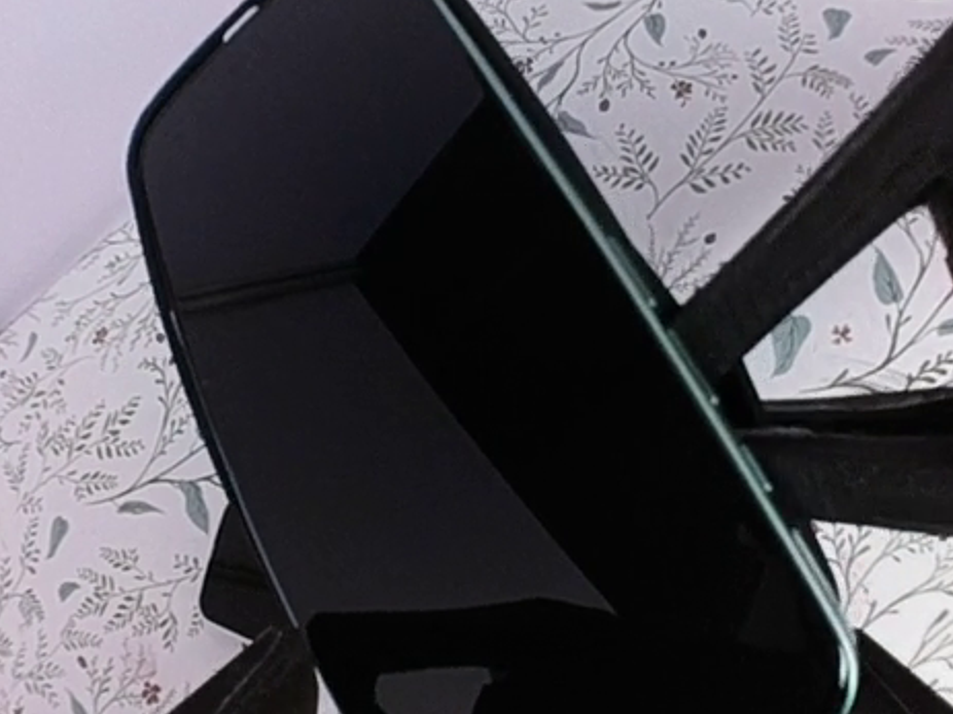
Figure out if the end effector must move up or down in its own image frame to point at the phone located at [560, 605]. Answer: Up
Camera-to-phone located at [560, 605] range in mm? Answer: 89 millimetres
